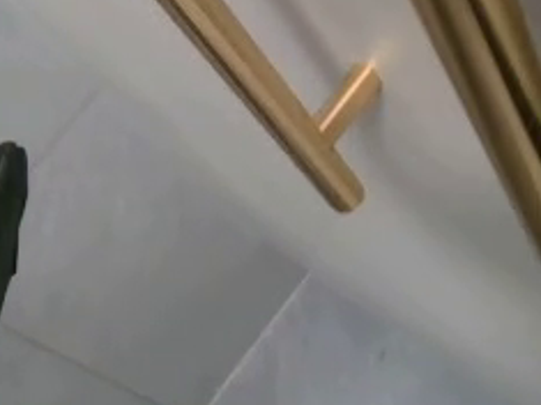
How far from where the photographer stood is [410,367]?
2.571 ft

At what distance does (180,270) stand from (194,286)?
30 mm

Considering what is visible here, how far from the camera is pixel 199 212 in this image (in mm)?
687

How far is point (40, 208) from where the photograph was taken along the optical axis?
0.59 metres

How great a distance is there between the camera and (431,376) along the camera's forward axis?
2.517ft

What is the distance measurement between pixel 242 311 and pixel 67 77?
1.073 ft

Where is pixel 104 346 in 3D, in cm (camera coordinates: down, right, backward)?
(13.1, -15.0, -68.6)

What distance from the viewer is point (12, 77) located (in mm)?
531

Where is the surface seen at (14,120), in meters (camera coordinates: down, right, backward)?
(-0.060, -0.187, -0.545)

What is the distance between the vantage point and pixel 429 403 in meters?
0.76

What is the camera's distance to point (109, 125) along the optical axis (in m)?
0.59

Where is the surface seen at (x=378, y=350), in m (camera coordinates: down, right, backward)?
(0.158, 0.116, -0.809)

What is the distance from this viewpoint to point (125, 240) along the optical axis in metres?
0.65

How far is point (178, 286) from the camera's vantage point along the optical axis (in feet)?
2.33
